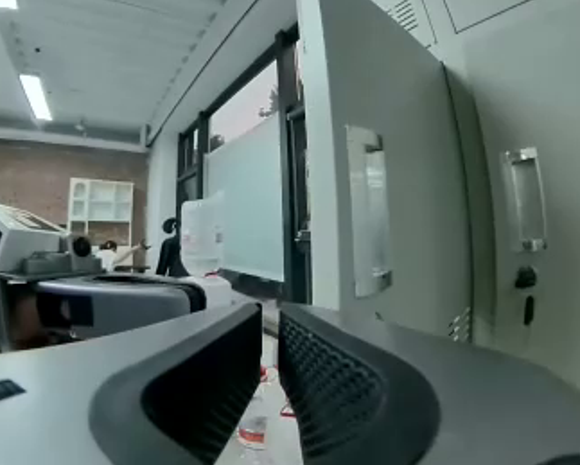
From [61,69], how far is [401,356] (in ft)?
11.579

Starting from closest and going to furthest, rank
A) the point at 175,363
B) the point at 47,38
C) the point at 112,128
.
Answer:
the point at 175,363 → the point at 47,38 → the point at 112,128

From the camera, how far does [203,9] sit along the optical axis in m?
1.577

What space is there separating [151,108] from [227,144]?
1.582 meters

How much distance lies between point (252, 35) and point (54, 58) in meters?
2.111

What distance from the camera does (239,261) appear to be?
2.570 m

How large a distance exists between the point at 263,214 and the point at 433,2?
196.7 centimetres

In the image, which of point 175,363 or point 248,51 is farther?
point 248,51

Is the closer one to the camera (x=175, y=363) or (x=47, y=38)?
(x=175, y=363)

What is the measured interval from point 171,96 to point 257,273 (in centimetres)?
229.3

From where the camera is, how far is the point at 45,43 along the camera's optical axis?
5.044ft

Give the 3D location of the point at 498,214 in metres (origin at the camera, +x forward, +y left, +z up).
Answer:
(0.269, -0.234, 0.010)

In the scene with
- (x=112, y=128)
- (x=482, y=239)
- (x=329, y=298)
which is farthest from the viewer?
(x=112, y=128)

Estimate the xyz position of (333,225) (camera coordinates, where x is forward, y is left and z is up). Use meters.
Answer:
(0.152, -0.024, 0.004)

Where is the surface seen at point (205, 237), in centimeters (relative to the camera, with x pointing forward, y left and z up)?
(161.2, 50.7, -4.3)

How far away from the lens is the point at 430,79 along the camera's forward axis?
251 mm

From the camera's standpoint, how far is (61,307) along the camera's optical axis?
12.8cm

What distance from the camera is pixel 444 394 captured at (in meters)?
0.055

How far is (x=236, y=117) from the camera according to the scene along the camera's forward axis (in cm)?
248.4

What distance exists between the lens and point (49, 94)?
237.5cm

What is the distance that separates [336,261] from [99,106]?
13.691 feet

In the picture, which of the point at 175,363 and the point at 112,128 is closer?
the point at 175,363

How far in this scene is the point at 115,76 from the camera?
2.289 metres
